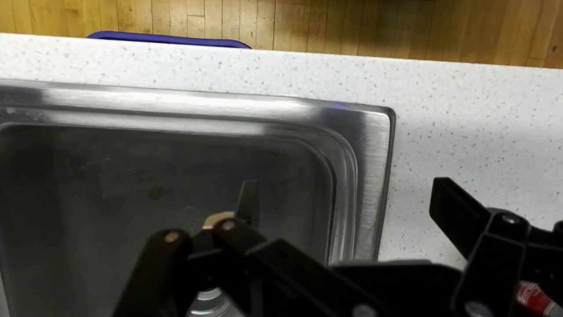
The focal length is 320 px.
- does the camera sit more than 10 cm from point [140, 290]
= No.
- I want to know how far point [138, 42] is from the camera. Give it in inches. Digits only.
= 11.3
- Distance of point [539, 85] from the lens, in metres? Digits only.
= 0.304
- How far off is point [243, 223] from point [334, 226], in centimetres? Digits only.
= 22.5
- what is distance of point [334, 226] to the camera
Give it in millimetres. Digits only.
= 328
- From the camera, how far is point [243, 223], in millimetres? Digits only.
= 118
